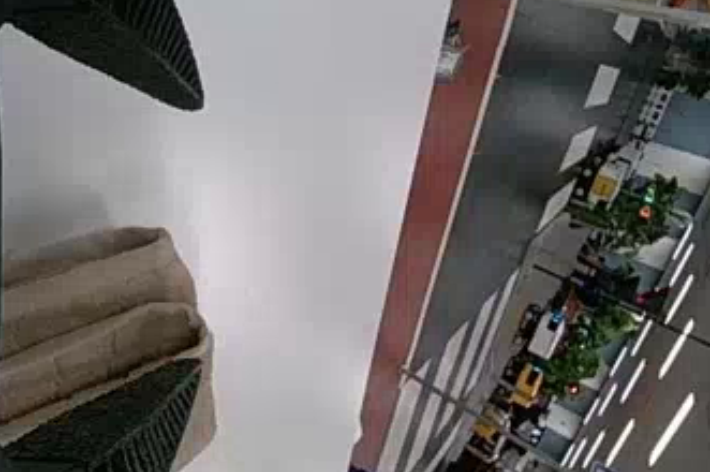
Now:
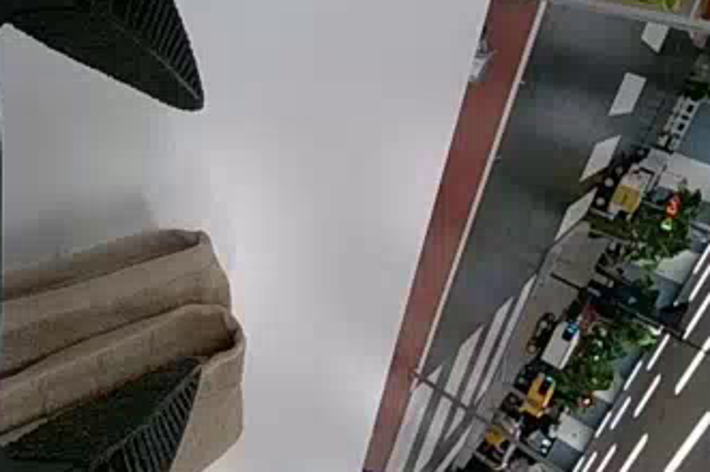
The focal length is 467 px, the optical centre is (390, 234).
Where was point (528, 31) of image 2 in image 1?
[502, 25]
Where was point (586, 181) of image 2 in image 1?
[565, 172]
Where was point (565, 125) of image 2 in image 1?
[542, 118]
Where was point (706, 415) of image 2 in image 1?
[689, 396]
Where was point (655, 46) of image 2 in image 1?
[627, 37]
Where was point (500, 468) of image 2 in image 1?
[492, 460]
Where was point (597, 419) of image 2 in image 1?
[585, 406]
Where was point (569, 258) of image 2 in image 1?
[551, 249]
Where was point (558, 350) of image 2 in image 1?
[544, 340]
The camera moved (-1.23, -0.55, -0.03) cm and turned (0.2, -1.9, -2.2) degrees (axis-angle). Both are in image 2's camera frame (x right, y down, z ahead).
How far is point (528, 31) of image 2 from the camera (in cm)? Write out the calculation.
Match in image 1: (502, 25)
Lens distortion: small
Corrected for the turn = (502, 25) rotated by (-0.2, 1.9, 2.2) degrees = (526, 30)
Parallax in x = 526 - 528 = -2 px, too small to triangulate
Depth by eye ≈ 276.5 cm
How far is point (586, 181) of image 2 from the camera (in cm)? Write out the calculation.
Match in image 1: (565, 172)
Lens distortion: small
Corrected for the turn = (565, 172) rotated by (-0.2, 1.9, 2.2) degrees = (585, 180)
Parallax in x = 585 - 586 = -1 px, too small to triangulate
Depth by eye ≈ 644.5 cm
